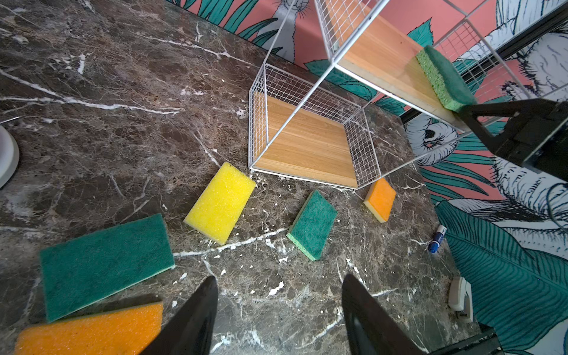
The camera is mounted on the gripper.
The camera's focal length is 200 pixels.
Question: depth from camera for the blue marker @ (438, 238)
Roughly is fine.
Answer: 598 mm

Question: I want the one farther from the camera, the spot at pixel (166, 200) or the spot at pixel (394, 140).
Answer: The spot at pixel (394, 140)

Question: Order the spot at pixel (390, 252) and the spot at pixel (71, 333) by distance to the camera: which is closest?
Answer: The spot at pixel (71, 333)

Question: i need the depth for the spot at pixel (435, 313)
Roughly is fine.
Answer: 490 mm

Question: depth from camera for the spot at pixel (72, 145)
Roughly is fine.
Answer: 276 mm

Question: How much distance separates the camera from the spot at pixel (183, 206)? Roughly is fine.
Answer: 313 mm

Question: Could you work out the distance between the spot at pixel (394, 140) and the spot at pixel (390, 252)? Roughly is fine.
Answer: 421 mm

